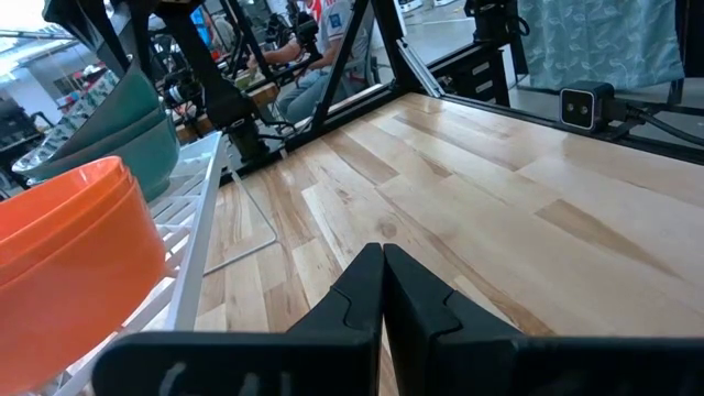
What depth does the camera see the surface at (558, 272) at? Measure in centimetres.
I'd say 27.9 centimetres.

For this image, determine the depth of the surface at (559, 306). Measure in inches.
The depth is 10.1 inches.

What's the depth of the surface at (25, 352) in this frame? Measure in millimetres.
136 millimetres or so.

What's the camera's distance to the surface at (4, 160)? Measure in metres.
The surface at (4, 160) sits about 3.904 metres away.

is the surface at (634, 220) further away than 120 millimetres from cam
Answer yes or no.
yes

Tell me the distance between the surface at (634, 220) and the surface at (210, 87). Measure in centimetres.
Around 64.2 centimetres, point to point.

